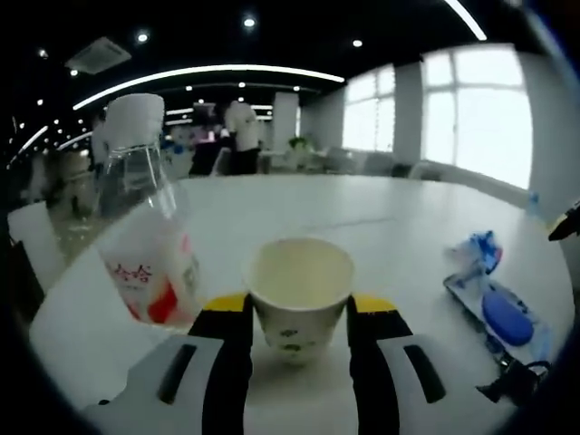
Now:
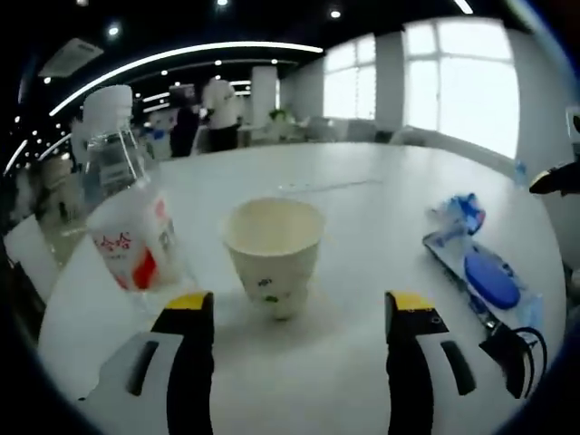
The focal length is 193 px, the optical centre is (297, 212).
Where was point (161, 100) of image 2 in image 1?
[184, 115]
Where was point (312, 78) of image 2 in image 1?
[333, 108]
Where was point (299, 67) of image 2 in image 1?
[321, 96]
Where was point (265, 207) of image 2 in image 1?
[293, 248]
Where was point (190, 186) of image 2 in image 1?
[208, 208]
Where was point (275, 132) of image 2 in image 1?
[295, 161]
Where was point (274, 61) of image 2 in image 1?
[296, 88]
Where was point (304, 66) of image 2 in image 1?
[326, 95]
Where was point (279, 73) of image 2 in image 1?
[301, 101]
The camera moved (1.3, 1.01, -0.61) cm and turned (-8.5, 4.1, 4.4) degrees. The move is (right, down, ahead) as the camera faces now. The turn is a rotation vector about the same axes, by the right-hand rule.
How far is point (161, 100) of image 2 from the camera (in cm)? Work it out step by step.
In image 1: (184, 115)
Lens distortion: too large to triangulate
Estimated depth ≈ 357.5 cm
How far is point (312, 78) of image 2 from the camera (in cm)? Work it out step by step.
In image 1: (333, 108)
Lens distortion: too large to triangulate
Estimated depth ≈ 416.0 cm
